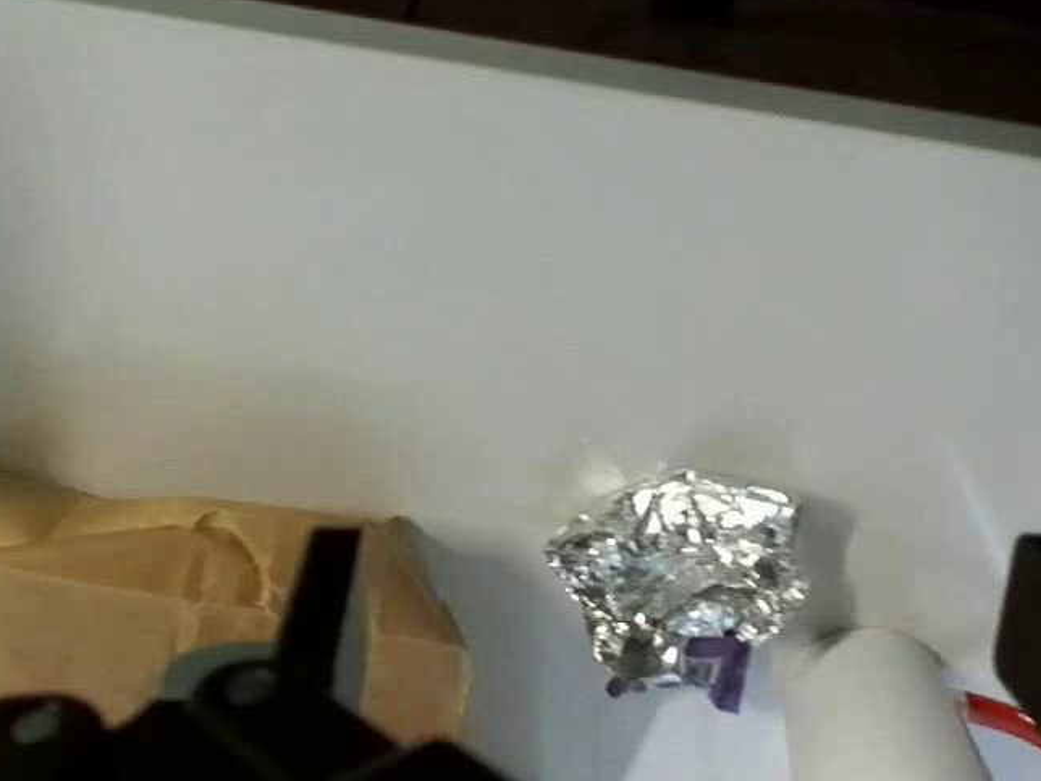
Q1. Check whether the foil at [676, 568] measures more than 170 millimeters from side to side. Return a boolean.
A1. False

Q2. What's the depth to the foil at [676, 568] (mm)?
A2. 487 millimeters

